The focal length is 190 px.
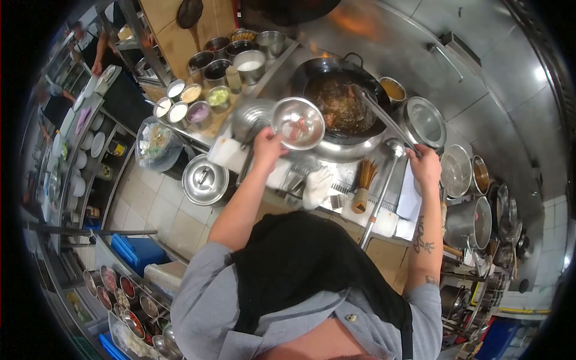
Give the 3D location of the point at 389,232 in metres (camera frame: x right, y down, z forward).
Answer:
(0.387, 0.242, 0.724)

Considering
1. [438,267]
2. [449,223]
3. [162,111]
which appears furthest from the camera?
[449,223]

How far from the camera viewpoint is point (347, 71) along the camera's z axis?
73.8cm

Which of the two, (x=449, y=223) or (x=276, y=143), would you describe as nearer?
(x=276, y=143)

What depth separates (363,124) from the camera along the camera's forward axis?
0.714m

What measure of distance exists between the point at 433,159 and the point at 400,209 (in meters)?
0.508

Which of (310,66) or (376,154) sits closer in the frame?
(310,66)

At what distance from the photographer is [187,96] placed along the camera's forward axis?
70.6 centimetres

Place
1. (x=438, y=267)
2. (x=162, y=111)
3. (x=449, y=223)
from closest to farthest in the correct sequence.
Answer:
(x=438, y=267) < (x=162, y=111) < (x=449, y=223)

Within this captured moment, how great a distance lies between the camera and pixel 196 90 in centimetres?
71.6

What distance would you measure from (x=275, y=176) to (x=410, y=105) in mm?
777

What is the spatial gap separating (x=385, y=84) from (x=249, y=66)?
0.745m

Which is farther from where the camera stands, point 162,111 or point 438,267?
point 162,111

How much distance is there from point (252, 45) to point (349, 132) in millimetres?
721

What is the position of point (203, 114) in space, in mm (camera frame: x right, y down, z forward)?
(-449, -288, 725)

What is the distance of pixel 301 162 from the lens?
0.814m

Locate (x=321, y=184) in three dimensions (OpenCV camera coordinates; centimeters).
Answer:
(7.0, 2.3, 65.8)

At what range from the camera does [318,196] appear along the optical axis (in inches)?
26.39

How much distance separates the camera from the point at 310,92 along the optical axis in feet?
2.314

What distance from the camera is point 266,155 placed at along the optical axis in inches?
17.72

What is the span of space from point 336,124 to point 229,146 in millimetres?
430

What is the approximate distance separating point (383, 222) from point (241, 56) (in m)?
1.041

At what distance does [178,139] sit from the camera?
96.3 centimetres
